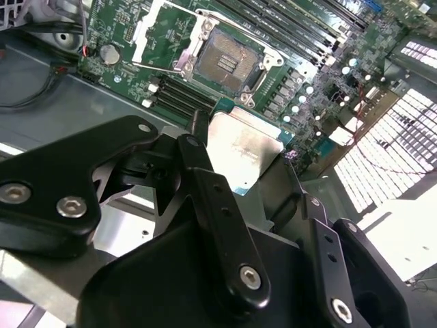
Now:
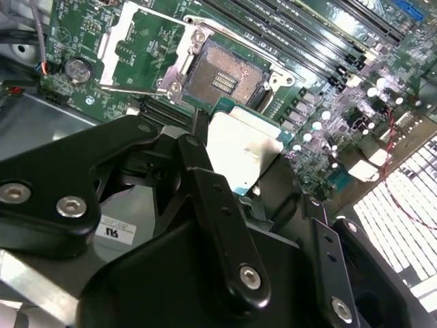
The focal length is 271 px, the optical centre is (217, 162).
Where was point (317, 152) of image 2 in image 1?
[304, 123]
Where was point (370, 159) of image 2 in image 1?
[346, 126]
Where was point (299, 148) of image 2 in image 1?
[288, 119]
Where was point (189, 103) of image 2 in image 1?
[198, 81]
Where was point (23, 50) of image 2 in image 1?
[64, 38]
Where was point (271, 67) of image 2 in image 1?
[264, 51]
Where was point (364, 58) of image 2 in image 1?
[338, 42]
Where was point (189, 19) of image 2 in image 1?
[200, 12]
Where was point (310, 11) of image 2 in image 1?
[293, 4]
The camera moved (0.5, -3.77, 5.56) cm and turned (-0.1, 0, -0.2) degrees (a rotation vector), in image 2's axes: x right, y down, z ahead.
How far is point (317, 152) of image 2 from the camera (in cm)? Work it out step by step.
Match in image 1: (304, 123)
Lens distortion: small
Corrected for the turn = (304, 123) rotated by (0.1, 0, 0.2) degrees = (304, 123)
Parallax in y = 123 - 152 = -29 px
Pixels from centre = 123 - 162 = -39 px
Depth = (focal length · move down - pixels from centre · move ahead) / parallax = (271 · (-3.77) - (-39) · 5.56) / (-29) = (-1021.67 - (-216.84)) / (-29) = -804.83 / (-29) = 27.8 cm
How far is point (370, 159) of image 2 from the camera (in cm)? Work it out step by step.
Match in image 1: (346, 126)
Lens distortion: small
Corrected for the turn = (346, 126) rotated by (0.1, 0, 0.2) degrees = (346, 126)
Parallax in y = 126 - 159 = -33 px
Pixels from centre = 126 - 162 = -36 px
Depth = (focal length · move down - pixels from centre · move ahead) / parallax = (271 · (-3.77) - (-36) · 5.56) / (-33) = (-1021.67 - (-200.16)) / (-33) = -821.51 / (-33) = 24.9 cm
